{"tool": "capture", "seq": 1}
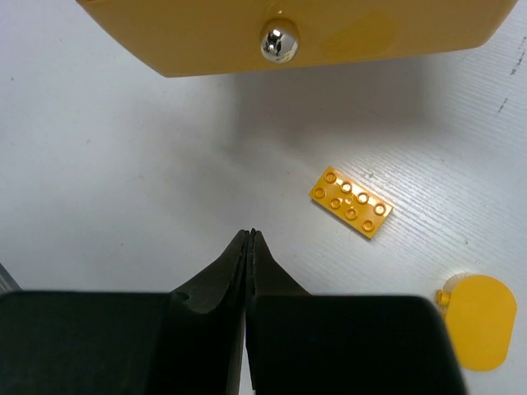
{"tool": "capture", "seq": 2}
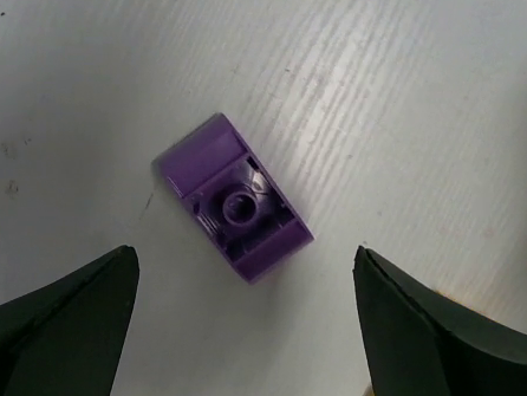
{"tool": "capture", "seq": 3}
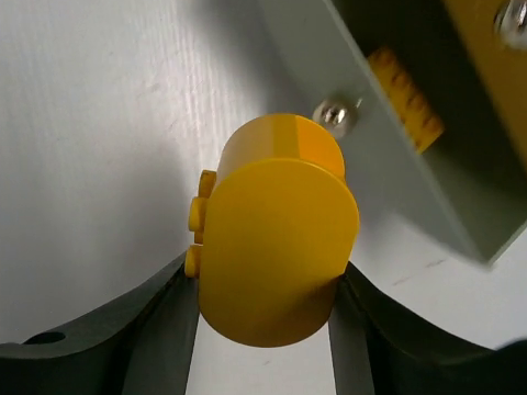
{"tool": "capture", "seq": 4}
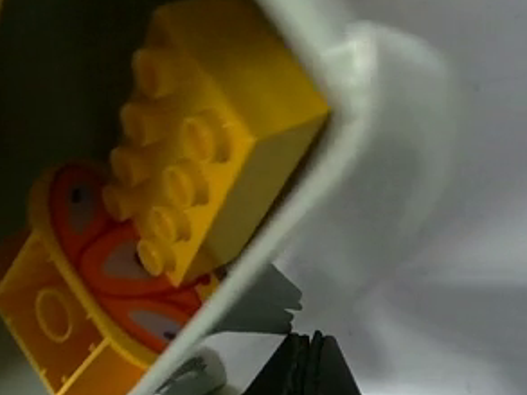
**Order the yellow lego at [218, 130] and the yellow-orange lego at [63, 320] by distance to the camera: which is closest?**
the yellow lego

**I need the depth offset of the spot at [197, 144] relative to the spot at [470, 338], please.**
-4.5 centimeters

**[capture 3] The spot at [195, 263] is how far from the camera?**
12.0 centimeters

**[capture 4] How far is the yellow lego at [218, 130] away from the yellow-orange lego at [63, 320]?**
7.7 centimeters

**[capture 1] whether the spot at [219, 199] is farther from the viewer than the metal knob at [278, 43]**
yes

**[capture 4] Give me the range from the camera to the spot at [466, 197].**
15.8 centimeters

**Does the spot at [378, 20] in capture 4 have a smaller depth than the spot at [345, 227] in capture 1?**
yes

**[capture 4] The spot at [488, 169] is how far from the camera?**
15.2 centimeters

